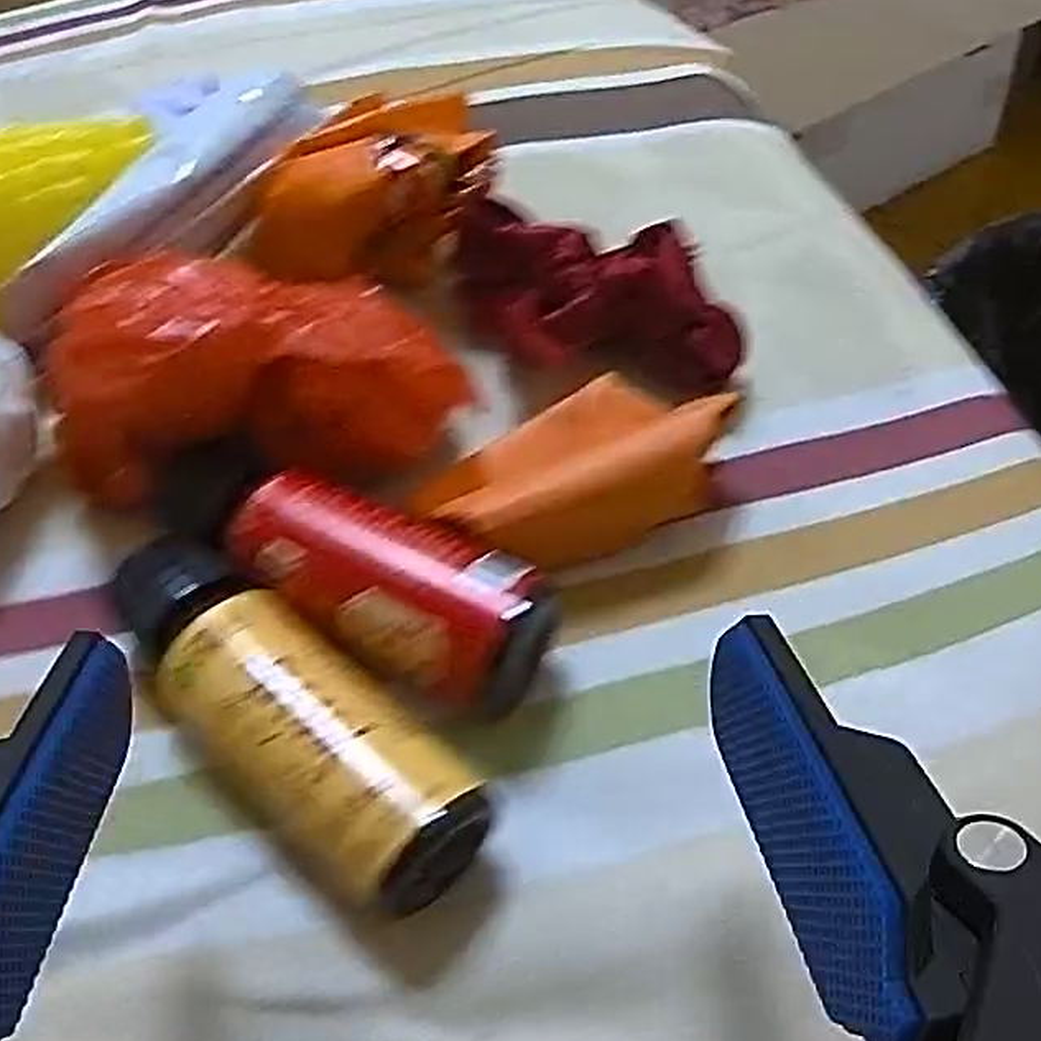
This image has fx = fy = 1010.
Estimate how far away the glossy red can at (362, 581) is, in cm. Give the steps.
Real span: about 5.4 cm
Endpoints: (231, 519), (539, 665)
Span in pixels = sqrt((539 - 231)^2 + (665 - 519)^2) = 341 px
Distance = focal length * real span / span in pixels = 1010 * 5.4 / 341 = 16.0 cm
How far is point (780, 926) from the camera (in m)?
0.13
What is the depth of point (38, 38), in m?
0.36
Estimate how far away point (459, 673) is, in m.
0.14
